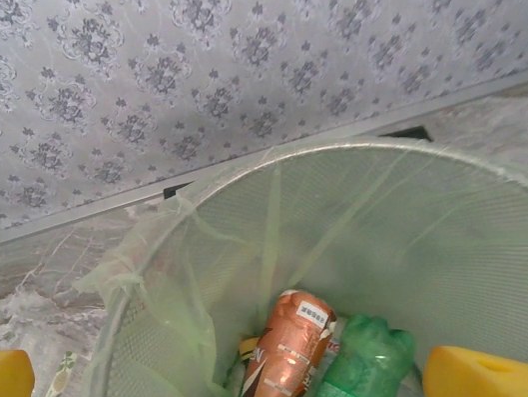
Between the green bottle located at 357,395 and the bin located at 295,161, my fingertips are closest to the bin.
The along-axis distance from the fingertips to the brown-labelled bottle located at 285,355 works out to 18.6 cm.
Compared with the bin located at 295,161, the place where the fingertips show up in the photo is lower.
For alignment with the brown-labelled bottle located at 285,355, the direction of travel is right.
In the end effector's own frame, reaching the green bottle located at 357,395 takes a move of 10.7 cm right, 18.6 cm down and 15.4 cm forward.
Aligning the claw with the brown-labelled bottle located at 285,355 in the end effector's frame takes 5.3 cm right and 17.5 cm down.
